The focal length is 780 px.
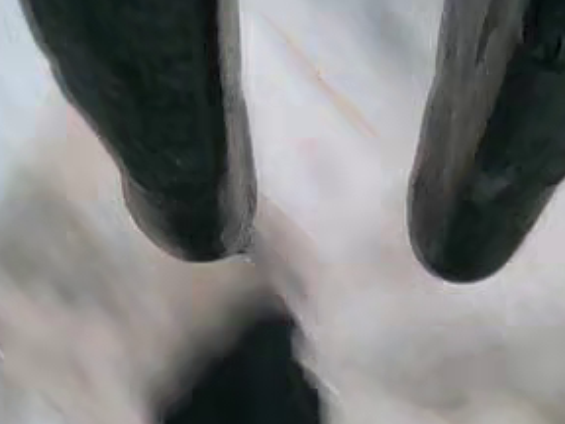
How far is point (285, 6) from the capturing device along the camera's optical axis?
69.2 centimetres

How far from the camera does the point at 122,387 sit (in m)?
0.82

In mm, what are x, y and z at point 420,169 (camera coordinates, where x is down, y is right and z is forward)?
(-5, 17, 95)

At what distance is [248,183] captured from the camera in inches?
3.58

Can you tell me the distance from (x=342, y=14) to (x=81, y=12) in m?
0.66

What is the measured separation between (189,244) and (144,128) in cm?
2.5

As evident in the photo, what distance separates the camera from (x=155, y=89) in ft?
0.21

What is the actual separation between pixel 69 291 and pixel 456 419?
447 mm

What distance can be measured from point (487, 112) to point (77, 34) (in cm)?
3.4

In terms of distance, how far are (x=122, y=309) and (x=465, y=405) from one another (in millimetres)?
395

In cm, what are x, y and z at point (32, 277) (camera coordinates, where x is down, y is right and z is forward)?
(6.6, -24.7, 77.8)

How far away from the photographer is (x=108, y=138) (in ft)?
0.23

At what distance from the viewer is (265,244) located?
30.56 inches

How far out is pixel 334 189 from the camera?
759 mm

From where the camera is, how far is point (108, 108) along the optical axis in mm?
67

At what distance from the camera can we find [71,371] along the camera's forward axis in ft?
2.67

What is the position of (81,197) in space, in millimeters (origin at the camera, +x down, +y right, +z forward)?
(-13, -190, 751)

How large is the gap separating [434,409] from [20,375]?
453mm
